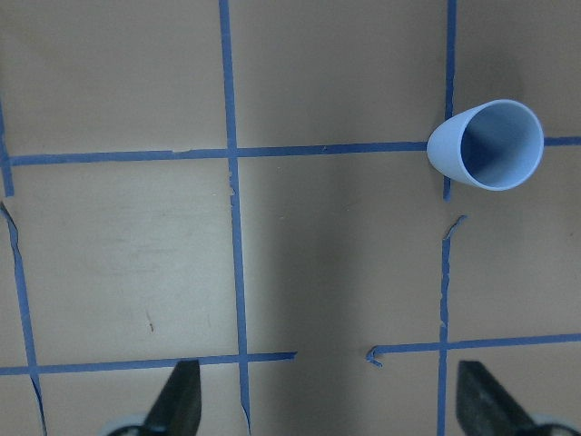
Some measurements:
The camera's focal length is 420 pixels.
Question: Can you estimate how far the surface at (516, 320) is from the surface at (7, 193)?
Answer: 596 mm

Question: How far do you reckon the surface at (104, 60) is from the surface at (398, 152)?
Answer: approx 325 mm

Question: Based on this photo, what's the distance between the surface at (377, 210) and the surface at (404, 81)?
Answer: About 143 mm apart.

